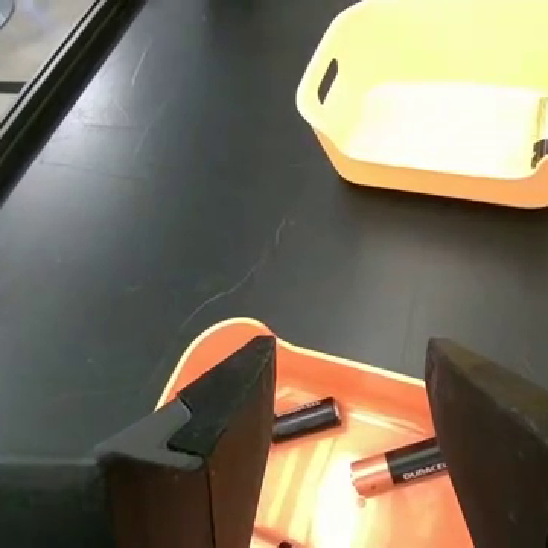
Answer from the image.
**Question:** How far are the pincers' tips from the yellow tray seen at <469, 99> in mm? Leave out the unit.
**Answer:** 237

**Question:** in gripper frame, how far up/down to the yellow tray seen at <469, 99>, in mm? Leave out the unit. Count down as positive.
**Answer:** -56

